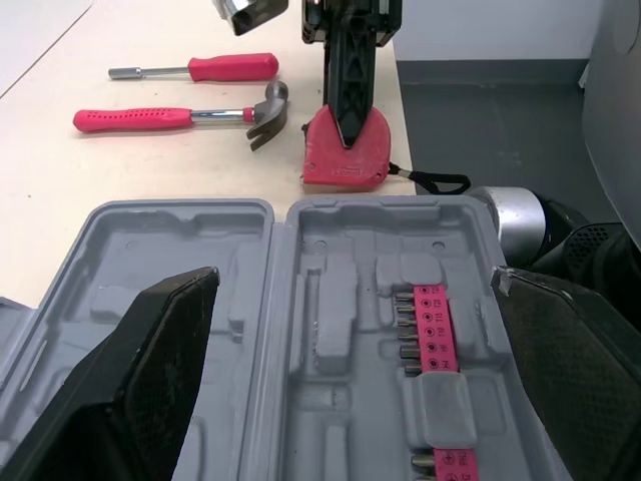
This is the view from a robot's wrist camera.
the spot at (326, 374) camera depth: 7.3in
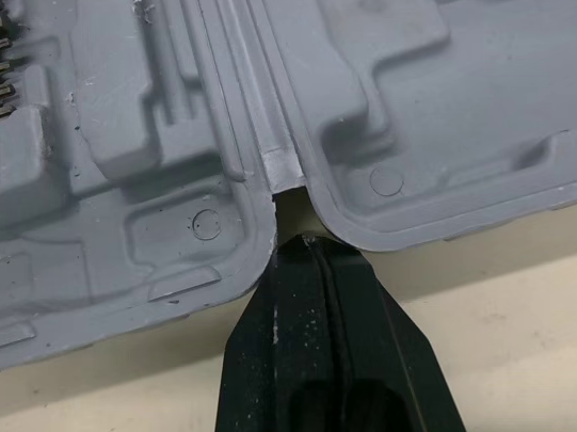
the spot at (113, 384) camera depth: 4.1in
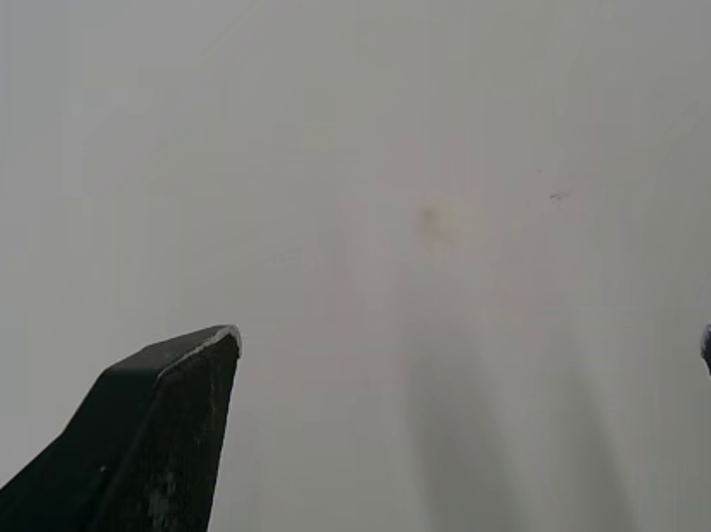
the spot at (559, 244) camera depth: 6.1in
